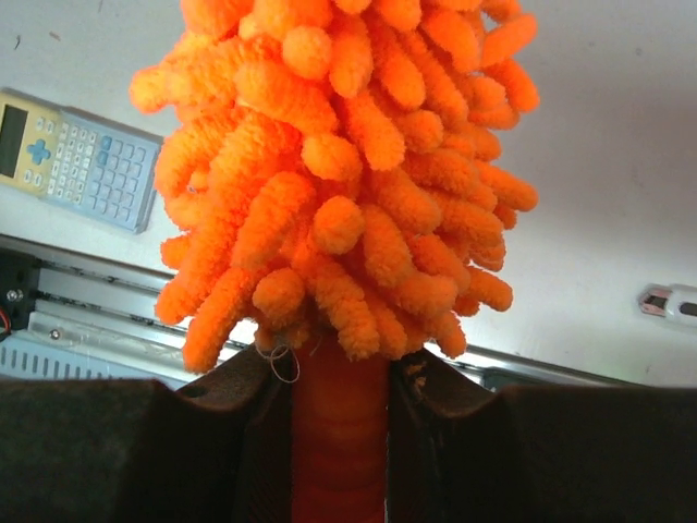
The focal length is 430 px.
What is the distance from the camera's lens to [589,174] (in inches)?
13.19

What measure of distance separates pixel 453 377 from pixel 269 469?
0.039m

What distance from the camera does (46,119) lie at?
1.203 ft

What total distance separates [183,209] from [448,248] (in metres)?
0.060

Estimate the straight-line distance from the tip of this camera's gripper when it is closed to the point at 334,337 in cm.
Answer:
4.8

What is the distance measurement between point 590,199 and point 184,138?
1.107ft

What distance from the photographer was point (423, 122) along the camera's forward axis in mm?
90

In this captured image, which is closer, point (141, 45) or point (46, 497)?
point (46, 497)

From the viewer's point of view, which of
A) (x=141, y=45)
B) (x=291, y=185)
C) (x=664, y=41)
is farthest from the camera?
(x=141, y=45)

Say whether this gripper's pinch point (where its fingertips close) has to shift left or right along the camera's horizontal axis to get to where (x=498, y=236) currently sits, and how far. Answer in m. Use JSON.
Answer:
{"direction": "right", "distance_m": 0.037}

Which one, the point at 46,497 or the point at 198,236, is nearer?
the point at 46,497

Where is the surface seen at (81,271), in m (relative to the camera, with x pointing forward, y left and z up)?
(0.394, 0.245, -0.005)

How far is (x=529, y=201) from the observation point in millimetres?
111

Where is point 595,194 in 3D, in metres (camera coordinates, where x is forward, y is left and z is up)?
(0.336, -0.194, 0.056)

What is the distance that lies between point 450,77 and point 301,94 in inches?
1.55

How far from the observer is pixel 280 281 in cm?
8.8

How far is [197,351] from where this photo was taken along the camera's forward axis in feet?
0.278

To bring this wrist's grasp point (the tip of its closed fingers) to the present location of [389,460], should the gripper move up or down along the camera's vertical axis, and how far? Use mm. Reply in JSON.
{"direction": "down", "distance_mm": 28}

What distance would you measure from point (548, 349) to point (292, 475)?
0.306 meters

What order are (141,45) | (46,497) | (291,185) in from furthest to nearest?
(141,45), (291,185), (46,497)

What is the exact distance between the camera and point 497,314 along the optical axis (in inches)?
13.91

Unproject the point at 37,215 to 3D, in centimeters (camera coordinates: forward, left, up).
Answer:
(39.2, 28.4, 4.7)

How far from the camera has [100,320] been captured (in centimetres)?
39.4

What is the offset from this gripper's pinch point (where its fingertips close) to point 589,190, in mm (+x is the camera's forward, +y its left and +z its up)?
(187, -192, 77)

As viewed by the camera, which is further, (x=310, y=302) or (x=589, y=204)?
(x=589, y=204)

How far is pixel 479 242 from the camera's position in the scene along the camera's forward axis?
0.101 m

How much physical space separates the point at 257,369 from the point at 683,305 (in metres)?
0.362
